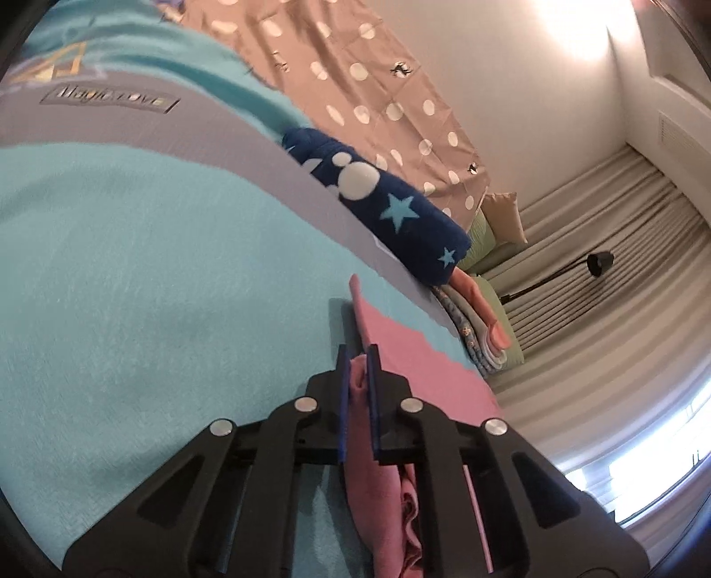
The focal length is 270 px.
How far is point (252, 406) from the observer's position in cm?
9.4

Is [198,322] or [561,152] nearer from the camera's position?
[198,322]

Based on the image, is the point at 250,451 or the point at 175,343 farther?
the point at 175,343

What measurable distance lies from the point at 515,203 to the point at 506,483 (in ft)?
5.020

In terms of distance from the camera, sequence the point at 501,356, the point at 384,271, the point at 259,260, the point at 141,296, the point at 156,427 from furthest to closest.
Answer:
the point at 501,356 > the point at 384,271 > the point at 259,260 > the point at 141,296 > the point at 156,427

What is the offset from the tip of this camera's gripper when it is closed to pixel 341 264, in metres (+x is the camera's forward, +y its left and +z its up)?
(0.083, 0.011, 0.048)

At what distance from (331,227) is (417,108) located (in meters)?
0.932

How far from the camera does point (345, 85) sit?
681 mm

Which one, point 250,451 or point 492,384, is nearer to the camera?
point 250,451

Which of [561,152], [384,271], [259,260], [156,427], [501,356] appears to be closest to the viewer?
[156,427]

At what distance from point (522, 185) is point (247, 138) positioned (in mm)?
1718

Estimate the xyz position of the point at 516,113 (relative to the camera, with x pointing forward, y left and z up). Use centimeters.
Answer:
(104.4, -84.2, 87.9)

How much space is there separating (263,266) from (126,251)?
0.074m

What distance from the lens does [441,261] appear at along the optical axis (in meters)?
0.375

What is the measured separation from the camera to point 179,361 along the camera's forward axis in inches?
3.24

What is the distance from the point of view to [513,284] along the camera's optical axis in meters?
1.459

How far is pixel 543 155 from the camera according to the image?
49.21 inches

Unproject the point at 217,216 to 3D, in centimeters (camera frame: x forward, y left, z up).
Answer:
(13.4, 7.6, 3.5)

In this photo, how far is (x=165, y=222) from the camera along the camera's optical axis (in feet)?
0.356

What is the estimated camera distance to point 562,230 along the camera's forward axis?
1323 mm

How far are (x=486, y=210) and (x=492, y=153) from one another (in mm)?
324

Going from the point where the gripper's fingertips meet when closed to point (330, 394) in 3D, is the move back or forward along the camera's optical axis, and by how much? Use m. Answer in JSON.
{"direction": "back", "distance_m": 0.040}

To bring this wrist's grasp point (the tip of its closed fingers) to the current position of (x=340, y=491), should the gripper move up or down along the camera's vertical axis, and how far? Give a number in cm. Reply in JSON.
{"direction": "down", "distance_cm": 6.1}

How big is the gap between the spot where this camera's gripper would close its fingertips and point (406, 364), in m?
0.091

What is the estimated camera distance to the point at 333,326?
16.4cm

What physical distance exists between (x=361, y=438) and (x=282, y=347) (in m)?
0.055

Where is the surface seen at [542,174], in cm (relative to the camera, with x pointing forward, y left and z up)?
(135.1, -119.6, 68.6)
